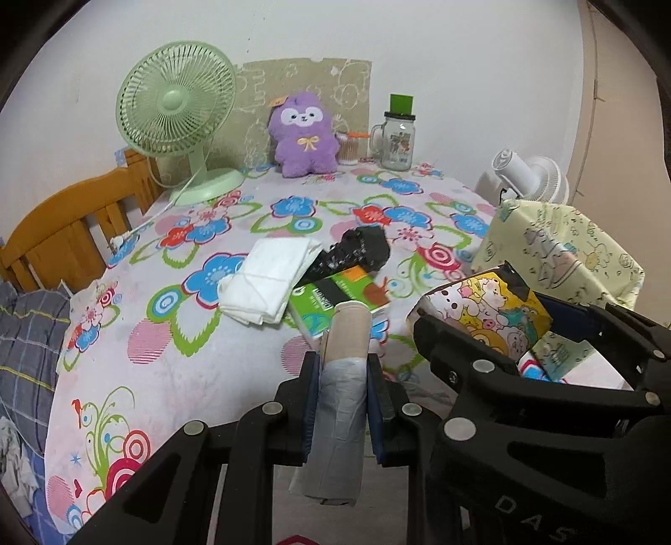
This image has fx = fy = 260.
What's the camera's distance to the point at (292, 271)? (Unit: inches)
8.1

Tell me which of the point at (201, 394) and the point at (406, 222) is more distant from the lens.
point at (406, 222)

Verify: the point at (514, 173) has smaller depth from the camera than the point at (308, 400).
nope

